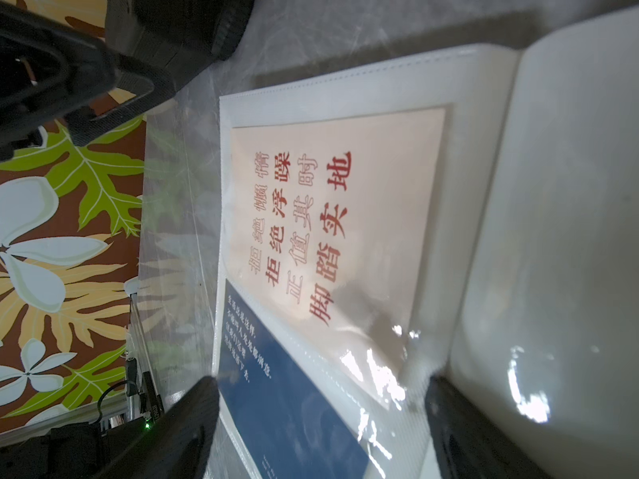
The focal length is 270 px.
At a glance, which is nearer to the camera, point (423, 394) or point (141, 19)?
point (423, 394)

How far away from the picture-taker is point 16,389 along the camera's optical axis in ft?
1.668

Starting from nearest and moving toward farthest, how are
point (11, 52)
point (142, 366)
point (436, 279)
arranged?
point (436, 279) → point (11, 52) → point (142, 366)

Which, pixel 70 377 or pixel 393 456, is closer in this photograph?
pixel 393 456

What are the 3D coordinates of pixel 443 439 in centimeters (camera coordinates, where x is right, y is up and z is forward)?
(3.5, -5.2, 7.5)

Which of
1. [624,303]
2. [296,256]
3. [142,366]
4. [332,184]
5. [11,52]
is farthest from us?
[142,366]

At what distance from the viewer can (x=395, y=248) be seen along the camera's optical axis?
0.084m

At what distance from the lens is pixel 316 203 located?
0.108 metres

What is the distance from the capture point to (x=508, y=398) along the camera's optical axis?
0.222 ft

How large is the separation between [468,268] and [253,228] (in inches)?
4.35

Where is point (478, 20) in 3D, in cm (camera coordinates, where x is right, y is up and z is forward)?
(4.3, 5.6, 7.2)

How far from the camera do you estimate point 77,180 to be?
18.26 inches

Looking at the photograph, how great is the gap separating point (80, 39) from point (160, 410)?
442mm

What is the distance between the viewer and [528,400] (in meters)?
0.065

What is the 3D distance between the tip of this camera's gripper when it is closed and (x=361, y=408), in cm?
1.9

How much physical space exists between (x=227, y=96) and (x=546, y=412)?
0.668ft

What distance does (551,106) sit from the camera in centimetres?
5.9

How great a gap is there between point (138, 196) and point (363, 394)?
1.832ft

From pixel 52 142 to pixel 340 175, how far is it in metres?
0.568

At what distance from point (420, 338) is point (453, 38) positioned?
81mm

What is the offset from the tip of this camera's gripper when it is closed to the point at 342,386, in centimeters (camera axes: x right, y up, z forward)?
(0.7, -0.5, 1.4)

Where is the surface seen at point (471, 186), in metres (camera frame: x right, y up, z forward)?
(0.039, 0.013, 0.068)

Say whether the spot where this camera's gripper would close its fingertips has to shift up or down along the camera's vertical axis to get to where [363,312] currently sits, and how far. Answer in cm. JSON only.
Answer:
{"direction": "up", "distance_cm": 2.6}

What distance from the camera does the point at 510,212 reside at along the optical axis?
65mm

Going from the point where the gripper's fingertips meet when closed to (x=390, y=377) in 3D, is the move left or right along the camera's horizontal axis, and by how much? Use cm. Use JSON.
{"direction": "right", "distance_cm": 2.1}

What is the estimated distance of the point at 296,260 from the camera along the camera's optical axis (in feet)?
0.404

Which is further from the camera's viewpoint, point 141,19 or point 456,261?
point 141,19
